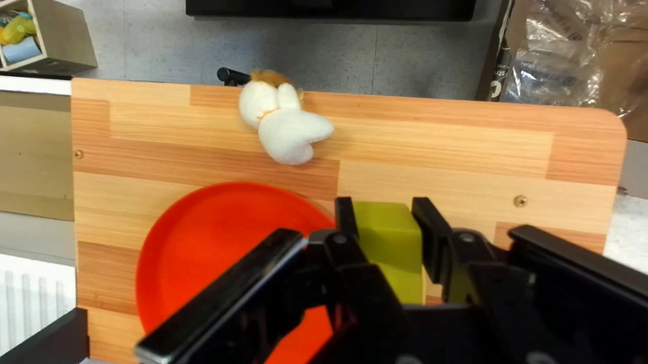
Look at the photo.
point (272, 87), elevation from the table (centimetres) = 3.1
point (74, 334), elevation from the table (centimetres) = 1.5
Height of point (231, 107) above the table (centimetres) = 0.0
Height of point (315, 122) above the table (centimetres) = 4.0
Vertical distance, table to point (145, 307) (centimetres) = 1.8
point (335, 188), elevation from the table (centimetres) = 0.0
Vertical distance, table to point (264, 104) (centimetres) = 3.5
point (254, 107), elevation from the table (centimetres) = 3.5
